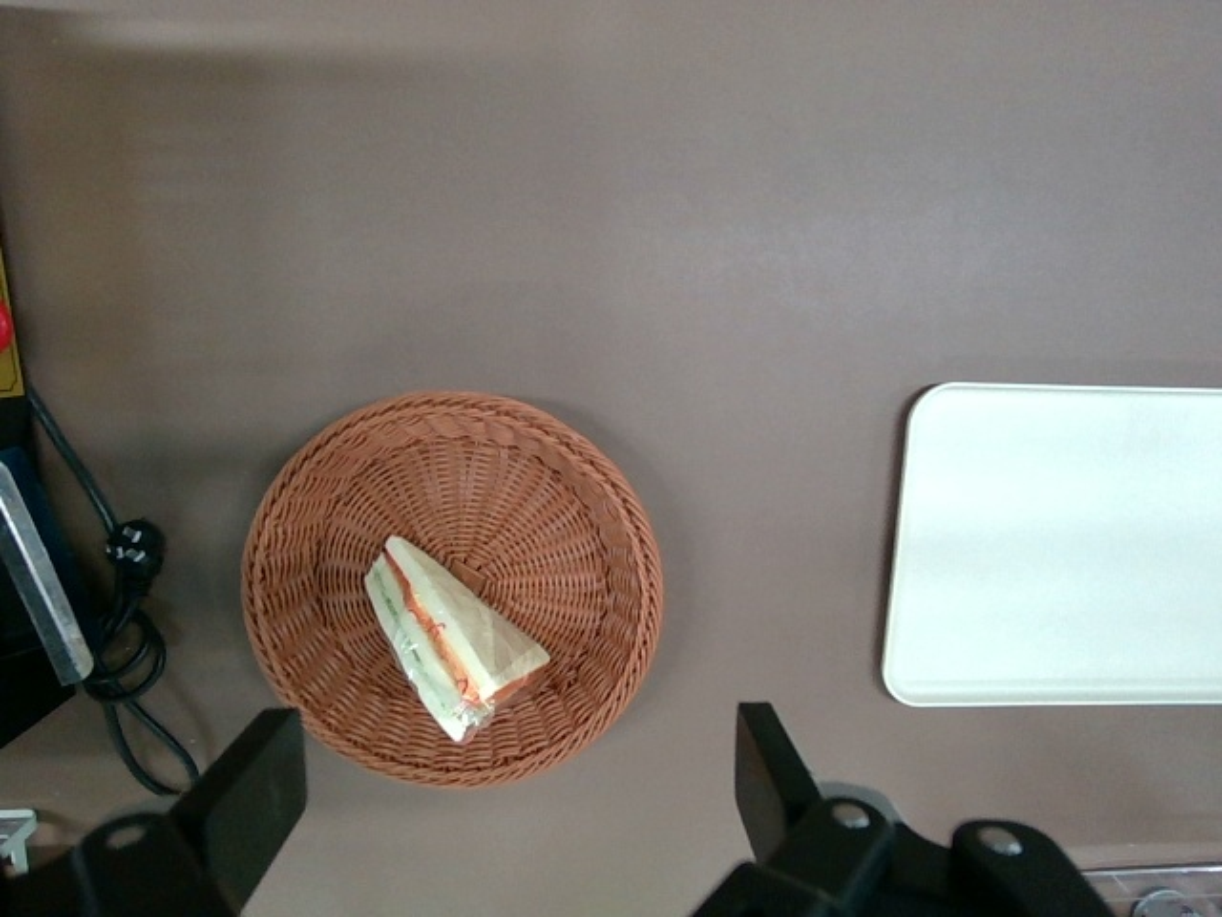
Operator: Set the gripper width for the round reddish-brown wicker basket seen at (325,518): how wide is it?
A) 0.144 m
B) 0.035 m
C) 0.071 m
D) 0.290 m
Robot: D
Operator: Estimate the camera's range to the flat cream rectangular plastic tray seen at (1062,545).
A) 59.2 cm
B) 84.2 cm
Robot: A
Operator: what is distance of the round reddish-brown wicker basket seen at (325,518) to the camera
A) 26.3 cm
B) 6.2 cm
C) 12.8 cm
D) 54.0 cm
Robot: D
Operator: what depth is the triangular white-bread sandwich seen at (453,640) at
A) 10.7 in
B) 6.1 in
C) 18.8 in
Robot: C
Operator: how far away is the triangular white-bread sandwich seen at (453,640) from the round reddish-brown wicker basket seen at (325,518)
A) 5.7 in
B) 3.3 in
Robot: A
